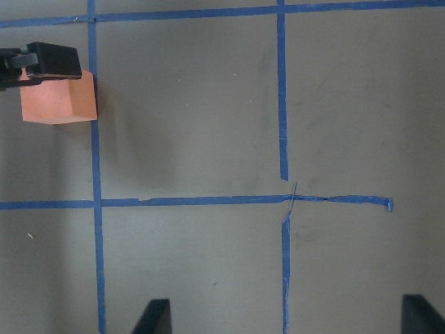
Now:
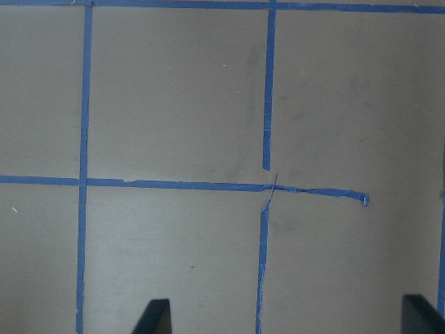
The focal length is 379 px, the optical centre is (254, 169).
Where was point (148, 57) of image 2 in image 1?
[155, 71]
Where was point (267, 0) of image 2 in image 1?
[274, 4]
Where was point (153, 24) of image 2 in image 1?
[158, 36]
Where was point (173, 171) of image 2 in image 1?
[189, 186]
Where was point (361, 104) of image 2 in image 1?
[379, 105]
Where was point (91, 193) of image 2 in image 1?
[107, 214]
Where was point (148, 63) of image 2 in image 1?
[156, 77]
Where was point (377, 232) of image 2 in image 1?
[404, 237]
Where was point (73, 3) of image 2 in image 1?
[75, 21]
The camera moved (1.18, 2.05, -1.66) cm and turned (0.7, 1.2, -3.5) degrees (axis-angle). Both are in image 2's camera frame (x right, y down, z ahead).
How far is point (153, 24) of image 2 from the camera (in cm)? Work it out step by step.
Match in image 1: (158, 36)
Lens distortion: small
Corrected for the turn = (158, 36) rotated by (-0.7, -1.2, 3.5) degrees = (158, 35)
Parallax in y = 35 − 24 = 11 px
Pixels from centre = 35 − 169 = -134 px
Depth = (focal length × move down − pixels from centre × move ahead) ÷ parallax = (379 × 2.05 − (-134) × (-1.66)) ÷ 11 = (776.95 − 222.44) ÷ 11 = 554.51 ÷ 11 = 50.4 cm
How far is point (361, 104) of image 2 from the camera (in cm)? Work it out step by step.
Match in image 1: (379, 105)
Lens distortion: small
Corrected for the turn = (379, 105) rotated by (-0.7, -1.2, 3.5) degrees = (374, 118)
Parallax in y = 118 − 104 = 14 px
Pixels from centre = 118 − 169 = -51 px
Depth = (focal length × move down − pixels from centre × move ahead) ÷ parallax = (379 × 2.05 − (-51) × (-1.66)) ÷ 14 = (776.95 − 84.66) ÷ 14 = 692.29 ÷ 14 = 49.4 cm
